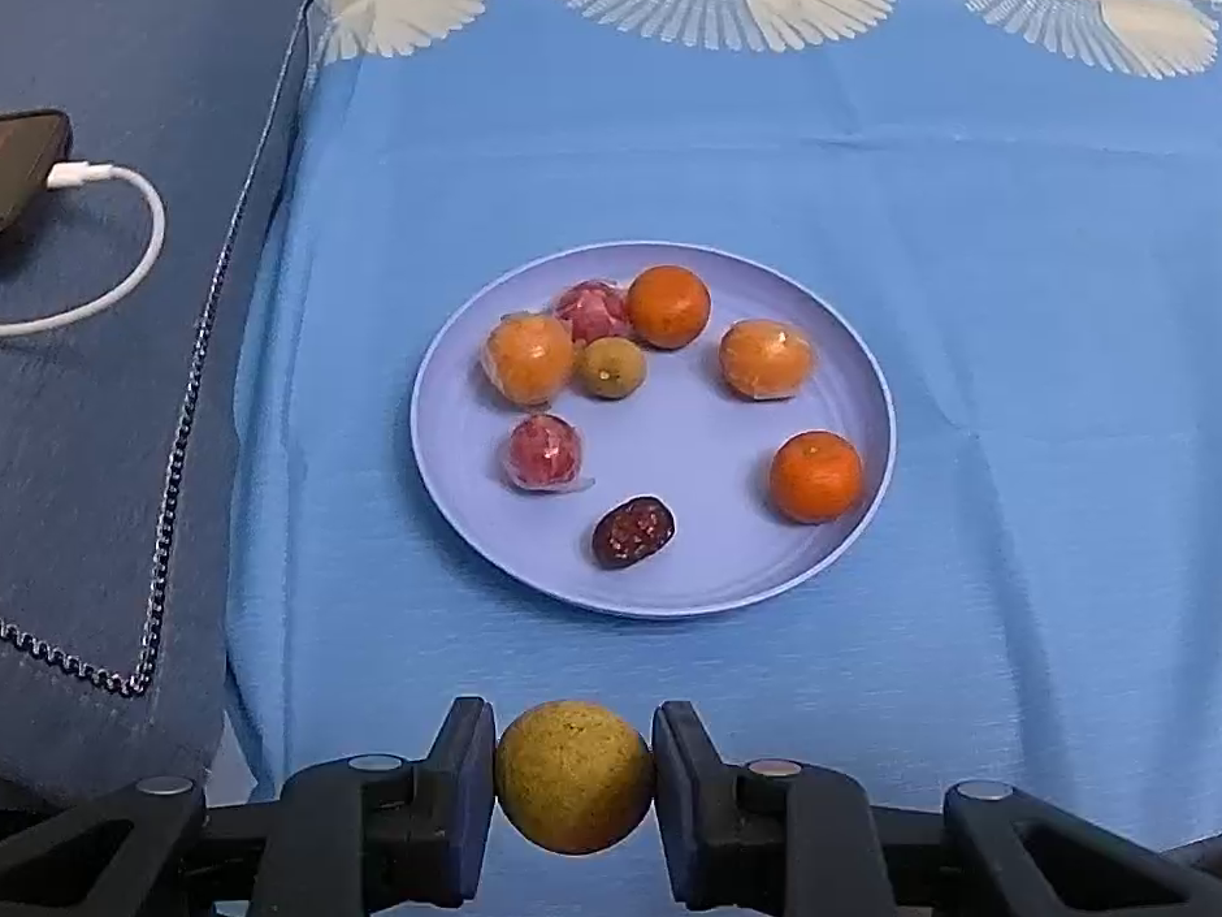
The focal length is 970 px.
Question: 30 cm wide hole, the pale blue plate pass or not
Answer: Yes.

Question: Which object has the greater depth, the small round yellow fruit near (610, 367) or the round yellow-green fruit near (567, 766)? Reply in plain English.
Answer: The small round yellow fruit is further.

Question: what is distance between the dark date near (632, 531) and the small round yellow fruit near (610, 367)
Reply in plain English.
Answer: Best guess: 8.0 cm.

